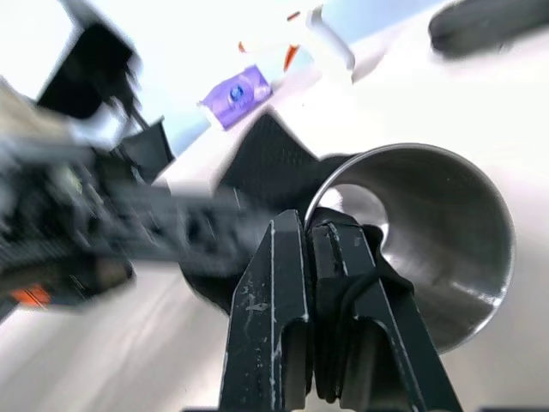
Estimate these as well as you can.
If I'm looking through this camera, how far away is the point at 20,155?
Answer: I'd say 11.2 cm.
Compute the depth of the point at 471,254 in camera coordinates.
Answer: Estimated at 10.6 cm.
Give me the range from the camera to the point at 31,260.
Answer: I'd estimate 10.7 cm.
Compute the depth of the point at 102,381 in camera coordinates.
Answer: Roughly 22.4 cm.
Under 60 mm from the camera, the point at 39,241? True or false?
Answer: false
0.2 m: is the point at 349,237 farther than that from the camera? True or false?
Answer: false
